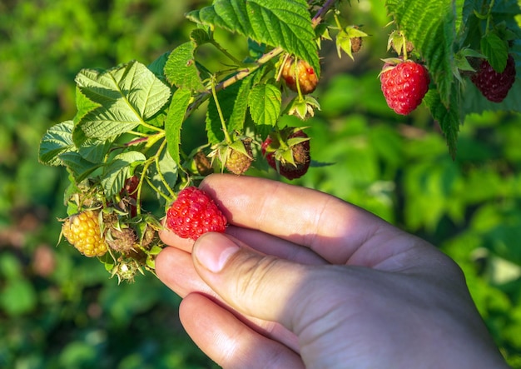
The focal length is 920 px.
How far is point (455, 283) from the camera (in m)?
0.354
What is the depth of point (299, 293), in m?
0.341
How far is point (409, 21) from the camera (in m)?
0.301
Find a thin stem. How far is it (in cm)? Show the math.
Pixel: (220, 113)
Opposite edges: (212, 78), (229, 144)
Apparent size = √((229 − 212)² + (144 − 78)²) = 68 px
Actual size ≈ 2.4 cm
Distance from the camera = focal length × actual size ÷ apparent size = 920 × 2.4 ÷ 68 = 32.5 cm
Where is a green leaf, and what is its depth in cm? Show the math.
Pixel: (118, 100)
Opposite edges: (73, 132), (159, 79)
Apparent size = √((159 − 73)² + (132 − 79)²) = 101 px
Actual size ≈ 3.7 cm
Distance from the camera = focal length × actual size ÷ apparent size = 920 × 3.7 ÷ 101 = 33.7 cm
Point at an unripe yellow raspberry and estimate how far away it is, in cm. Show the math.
Pixel: (85, 233)
Opposite edges: (73, 215), (101, 256)
Apparent size = √((101 − 73)² + (256 − 215)²) = 50 px
Actual size ≈ 1.8 cm
Distance from the camera = focal length × actual size ÷ apparent size = 920 × 1.8 ÷ 50 = 33.1 cm
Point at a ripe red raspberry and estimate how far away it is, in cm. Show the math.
Pixel: (195, 214)
Opposite edges: (167, 211), (226, 220)
Apparent size = √((226 − 167)² + (220 − 211)²) = 60 px
Actual size ≈ 2.3 cm
Distance from the camera = focal length × actual size ÷ apparent size = 920 × 2.3 ÷ 60 = 35.3 cm
